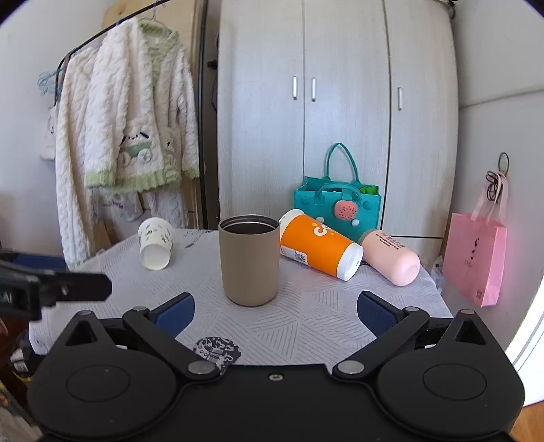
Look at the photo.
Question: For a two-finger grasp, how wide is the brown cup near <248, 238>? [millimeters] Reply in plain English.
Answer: The width across the brown cup near <248, 238> works out to 72 mm.

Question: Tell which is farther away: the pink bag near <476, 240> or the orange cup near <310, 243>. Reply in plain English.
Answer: Of the two, the pink bag near <476, 240> and the orange cup near <310, 243>, the farther is the pink bag.

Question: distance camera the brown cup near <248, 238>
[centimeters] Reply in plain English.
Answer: The distance between the lens and the brown cup near <248, 238> is 27.9 cm.

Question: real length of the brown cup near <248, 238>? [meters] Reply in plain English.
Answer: The estimate for the length of the brown cup near <248, 238> is 0.118 m.

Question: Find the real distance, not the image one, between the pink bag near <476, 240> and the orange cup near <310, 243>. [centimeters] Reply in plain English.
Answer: The pink bag near <476, 240> and the orange cup near <310, 243> sit about 70.4 cm from each other.

